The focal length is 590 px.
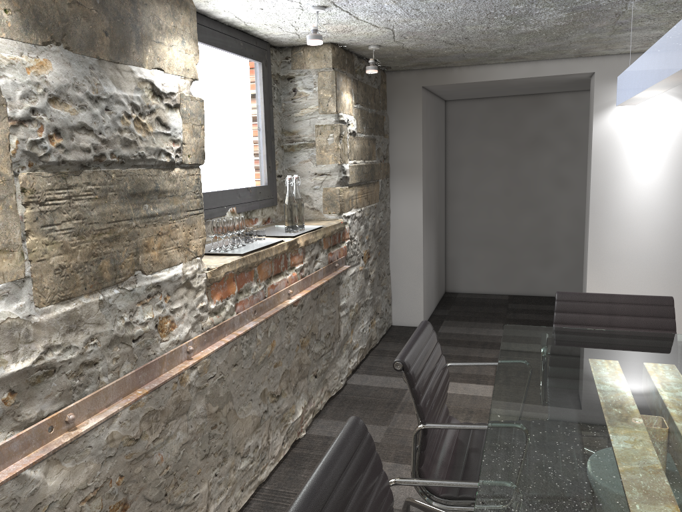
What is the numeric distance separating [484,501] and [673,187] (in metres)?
3.88

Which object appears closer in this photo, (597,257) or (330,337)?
(330,337)

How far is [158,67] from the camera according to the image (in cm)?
189

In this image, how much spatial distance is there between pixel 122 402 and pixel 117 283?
13.4 inches

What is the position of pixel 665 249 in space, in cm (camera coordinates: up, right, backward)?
(5, 244, -443)

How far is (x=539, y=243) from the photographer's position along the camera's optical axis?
6004mm

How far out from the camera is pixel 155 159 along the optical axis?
1864 mm

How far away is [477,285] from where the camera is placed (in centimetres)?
627

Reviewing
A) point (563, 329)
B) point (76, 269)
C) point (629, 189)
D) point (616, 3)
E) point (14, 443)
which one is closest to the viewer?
point (14, 443)

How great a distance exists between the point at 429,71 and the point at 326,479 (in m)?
4.12

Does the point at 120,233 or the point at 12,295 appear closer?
the point at 12,295

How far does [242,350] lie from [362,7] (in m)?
1.67

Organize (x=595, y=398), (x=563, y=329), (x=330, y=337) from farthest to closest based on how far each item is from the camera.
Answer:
(x=330, y=337) > (x=563, y=329) > (x=595, y=398)

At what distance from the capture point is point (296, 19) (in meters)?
2.96

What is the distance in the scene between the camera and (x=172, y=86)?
1941 millimetres

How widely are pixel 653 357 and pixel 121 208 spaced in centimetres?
189

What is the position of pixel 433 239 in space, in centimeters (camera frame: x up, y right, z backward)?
(15, 87, -555)

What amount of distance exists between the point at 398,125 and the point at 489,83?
0.79 m

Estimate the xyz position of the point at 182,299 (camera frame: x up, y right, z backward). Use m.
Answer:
(-0.15, -0.55, -2.03)

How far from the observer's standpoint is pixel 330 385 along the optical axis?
11.7 feet

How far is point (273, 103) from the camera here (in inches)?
142

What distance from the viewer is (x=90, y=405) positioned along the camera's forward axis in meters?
1.58

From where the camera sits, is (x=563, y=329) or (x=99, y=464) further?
(x=563, y=329)
